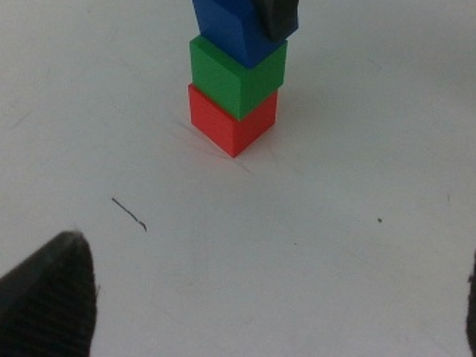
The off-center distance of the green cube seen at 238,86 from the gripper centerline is 1.7 centimetres left.
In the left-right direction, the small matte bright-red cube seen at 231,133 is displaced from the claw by 2.4 centimetres left.
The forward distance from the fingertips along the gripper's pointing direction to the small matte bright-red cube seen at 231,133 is 34.6 centimetres.
